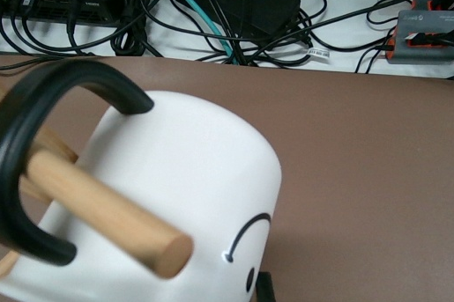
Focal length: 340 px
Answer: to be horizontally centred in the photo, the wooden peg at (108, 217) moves right.
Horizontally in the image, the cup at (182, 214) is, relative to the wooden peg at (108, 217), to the right.
